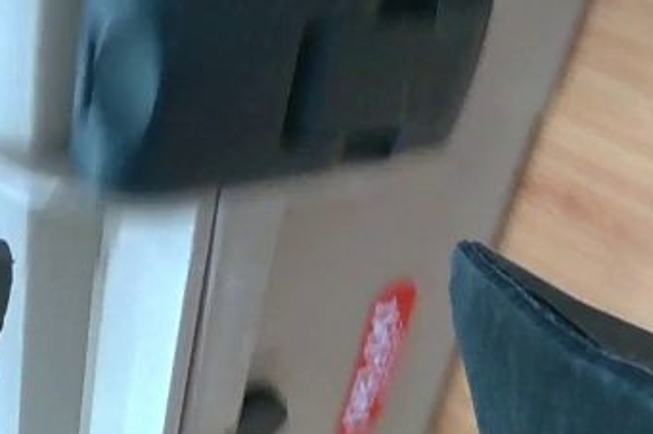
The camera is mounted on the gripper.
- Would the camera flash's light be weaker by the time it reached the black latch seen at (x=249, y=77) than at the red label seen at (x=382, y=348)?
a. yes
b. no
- b.
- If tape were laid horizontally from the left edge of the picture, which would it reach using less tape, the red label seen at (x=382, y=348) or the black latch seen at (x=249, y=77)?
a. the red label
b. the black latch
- b.
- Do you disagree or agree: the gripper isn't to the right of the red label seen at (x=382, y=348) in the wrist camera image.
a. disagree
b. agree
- b.
